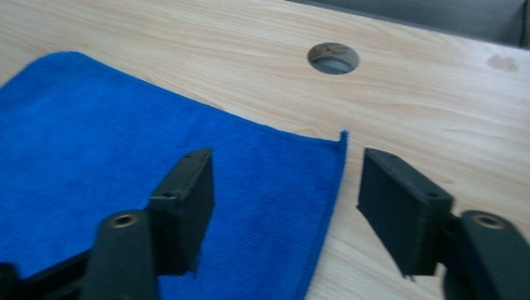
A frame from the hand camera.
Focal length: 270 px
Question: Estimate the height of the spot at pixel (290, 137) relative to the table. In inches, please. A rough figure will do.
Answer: 0 inches

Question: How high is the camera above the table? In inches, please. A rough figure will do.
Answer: 7 inches

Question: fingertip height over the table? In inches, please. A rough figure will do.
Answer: 3 inches

